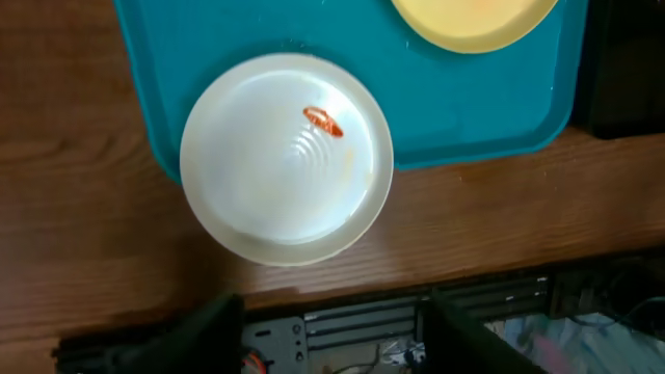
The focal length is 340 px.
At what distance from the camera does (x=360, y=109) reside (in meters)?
0.31

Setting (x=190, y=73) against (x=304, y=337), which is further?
(x=304, y=337)

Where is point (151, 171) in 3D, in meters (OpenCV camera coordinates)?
(-0.168, -0.015, 0.308)

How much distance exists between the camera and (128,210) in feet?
1.03

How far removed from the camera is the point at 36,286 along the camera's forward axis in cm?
32.3

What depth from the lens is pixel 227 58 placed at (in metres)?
0.29

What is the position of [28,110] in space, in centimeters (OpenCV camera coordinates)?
(-25.3, -6.4, 27.6)

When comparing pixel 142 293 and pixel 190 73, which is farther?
pixel 142 293

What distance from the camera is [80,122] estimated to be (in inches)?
11.23

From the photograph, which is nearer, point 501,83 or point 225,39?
point 225,39

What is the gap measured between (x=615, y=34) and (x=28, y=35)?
525mm

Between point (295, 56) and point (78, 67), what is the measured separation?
177 millimetres

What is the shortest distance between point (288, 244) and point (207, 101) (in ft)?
0.49

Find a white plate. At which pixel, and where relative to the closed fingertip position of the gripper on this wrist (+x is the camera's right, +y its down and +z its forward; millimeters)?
[286,156], offset (-44, -63, 221)

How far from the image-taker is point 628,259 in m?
0.41

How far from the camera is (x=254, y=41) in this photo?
28.7 cm

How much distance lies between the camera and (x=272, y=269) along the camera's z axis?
14.17 inches

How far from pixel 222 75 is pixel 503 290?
390mm
